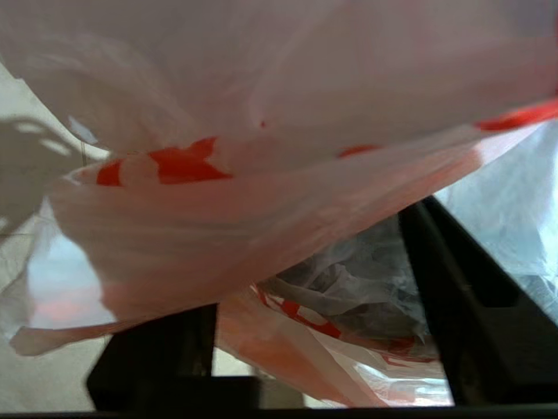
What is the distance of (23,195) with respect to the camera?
33.8 cm

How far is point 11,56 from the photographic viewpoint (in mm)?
301

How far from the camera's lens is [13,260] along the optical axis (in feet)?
1.17

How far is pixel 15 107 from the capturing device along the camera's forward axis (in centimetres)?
31.5

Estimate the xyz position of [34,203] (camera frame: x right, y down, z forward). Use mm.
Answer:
(-224, -5, 343)

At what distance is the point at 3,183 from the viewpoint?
0.33 metres

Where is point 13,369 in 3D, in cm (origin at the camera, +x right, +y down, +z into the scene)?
(-28.5, 17.2, 39.7)

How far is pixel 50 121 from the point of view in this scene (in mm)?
322

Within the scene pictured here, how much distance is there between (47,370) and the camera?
0.40 meters

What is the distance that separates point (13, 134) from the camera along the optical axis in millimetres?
321

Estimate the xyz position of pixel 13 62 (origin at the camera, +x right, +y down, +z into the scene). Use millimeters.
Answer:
(-214, -118, 303)

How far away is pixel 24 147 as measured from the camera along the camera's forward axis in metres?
0.33
